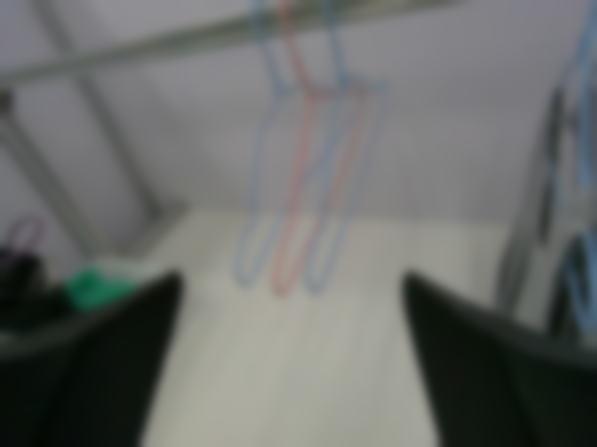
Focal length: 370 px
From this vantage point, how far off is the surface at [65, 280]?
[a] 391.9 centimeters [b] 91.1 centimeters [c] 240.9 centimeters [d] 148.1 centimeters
b
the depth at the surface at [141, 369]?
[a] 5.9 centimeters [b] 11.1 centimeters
b
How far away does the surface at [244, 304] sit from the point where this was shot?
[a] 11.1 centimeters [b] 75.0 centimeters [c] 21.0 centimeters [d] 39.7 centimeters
b
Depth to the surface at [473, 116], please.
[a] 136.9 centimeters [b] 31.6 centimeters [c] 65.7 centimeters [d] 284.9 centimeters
c
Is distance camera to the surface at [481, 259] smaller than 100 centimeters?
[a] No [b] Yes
b
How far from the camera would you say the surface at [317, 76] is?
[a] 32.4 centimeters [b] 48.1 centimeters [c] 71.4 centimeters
c
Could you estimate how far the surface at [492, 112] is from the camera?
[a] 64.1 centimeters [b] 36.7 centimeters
a
